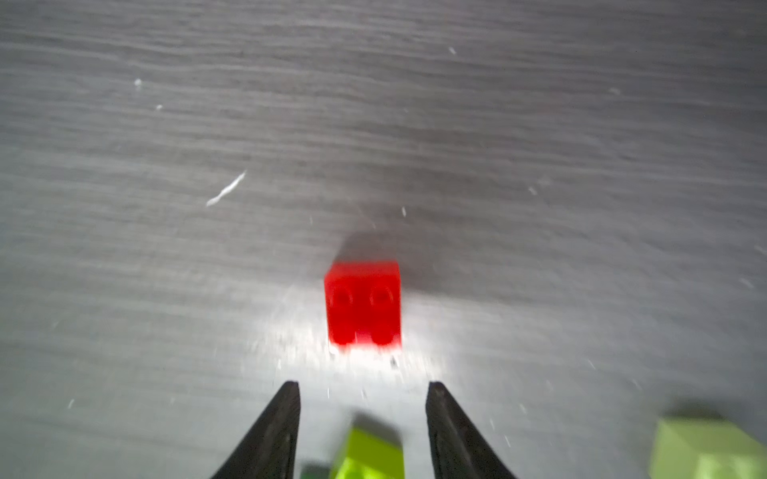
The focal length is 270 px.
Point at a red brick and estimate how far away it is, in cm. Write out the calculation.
Position in the image: (362, 304)
Edges: (325, 306), (401, 305)
Size in pixels = √((401 − 325)² + (306 − 305)²) = 76 px
Physical size ≈ 3.2 cm
Distance = focal length × physical size / size in pixels = 270 × 3.2 / 76 = 11.4 cm
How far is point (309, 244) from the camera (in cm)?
13.0
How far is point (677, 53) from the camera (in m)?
0.105
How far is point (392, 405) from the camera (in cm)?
14.3
